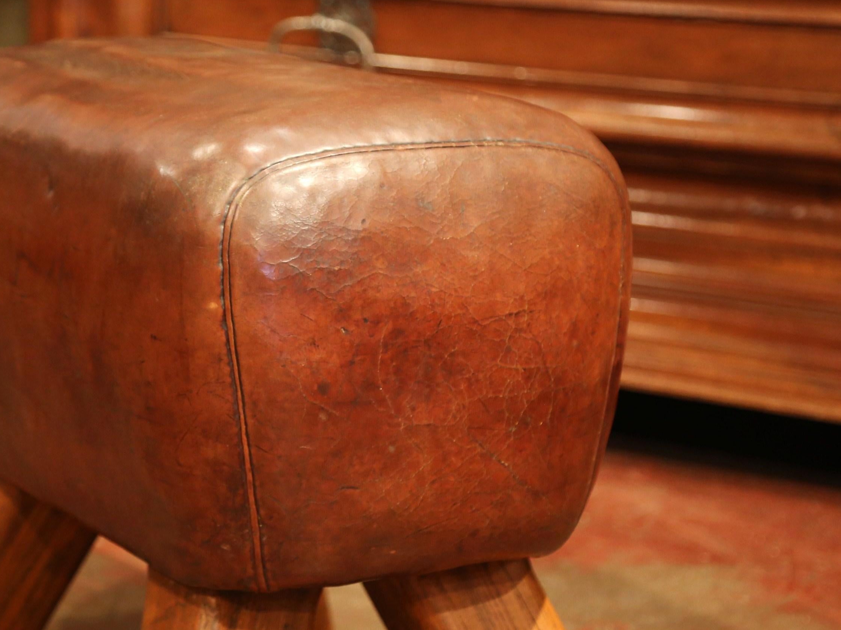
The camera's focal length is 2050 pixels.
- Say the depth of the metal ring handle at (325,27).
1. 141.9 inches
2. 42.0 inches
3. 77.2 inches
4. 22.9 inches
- 3
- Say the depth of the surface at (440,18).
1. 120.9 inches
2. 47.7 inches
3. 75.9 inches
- 3
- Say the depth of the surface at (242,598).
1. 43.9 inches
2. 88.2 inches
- 1
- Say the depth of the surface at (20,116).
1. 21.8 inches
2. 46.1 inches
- 2
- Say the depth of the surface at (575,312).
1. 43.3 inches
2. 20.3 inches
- 1
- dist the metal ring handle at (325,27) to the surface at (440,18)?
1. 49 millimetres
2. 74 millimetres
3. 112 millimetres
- 3
